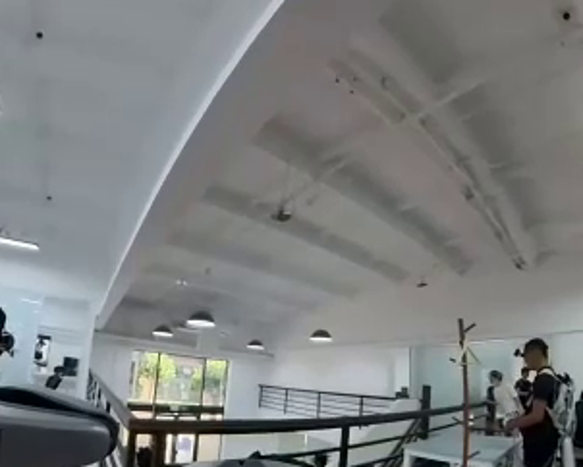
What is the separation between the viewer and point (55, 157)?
10.692 feet

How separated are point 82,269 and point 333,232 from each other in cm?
501.7

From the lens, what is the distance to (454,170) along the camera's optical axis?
3.295 m

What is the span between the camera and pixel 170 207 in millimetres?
1660

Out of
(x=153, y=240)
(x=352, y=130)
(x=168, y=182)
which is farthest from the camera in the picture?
(x=352, y=130)

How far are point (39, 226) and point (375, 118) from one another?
5.926m

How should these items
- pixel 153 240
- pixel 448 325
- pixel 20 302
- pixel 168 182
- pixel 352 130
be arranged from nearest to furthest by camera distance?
pixel 168 182, pixel 153 240, pixel 352 130, pixel 20 302, pixel 448 325

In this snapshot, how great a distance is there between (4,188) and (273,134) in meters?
4.330

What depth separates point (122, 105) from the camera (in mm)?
2797

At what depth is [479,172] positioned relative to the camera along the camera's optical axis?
10.850 ft

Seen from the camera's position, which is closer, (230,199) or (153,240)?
(153,240)

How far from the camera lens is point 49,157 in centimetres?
323.9

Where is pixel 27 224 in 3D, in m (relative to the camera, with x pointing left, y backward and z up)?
(5.007, -4.423, 0.480)

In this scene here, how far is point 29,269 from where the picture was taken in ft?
14.527

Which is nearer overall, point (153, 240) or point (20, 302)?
point (153, 240)

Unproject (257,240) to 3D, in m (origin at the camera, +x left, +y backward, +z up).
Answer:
(0.631, -5.553, -0.117)

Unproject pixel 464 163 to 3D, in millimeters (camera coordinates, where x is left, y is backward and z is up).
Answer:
(-1897, -3174, 838)

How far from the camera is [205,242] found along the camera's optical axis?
18.296ft

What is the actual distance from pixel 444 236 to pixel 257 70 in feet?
16.388

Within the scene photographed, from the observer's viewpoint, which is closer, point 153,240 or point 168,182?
point 168,182

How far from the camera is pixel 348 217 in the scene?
190.40 inches

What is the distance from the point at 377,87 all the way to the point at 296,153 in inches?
49.25

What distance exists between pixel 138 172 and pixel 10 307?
383.1 cm
